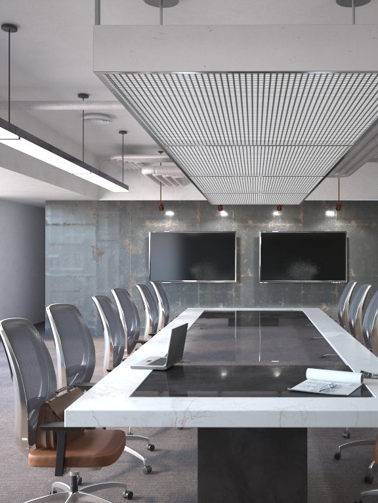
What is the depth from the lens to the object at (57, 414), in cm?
335.5
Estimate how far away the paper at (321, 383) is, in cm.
346.2
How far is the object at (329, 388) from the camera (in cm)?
337.4
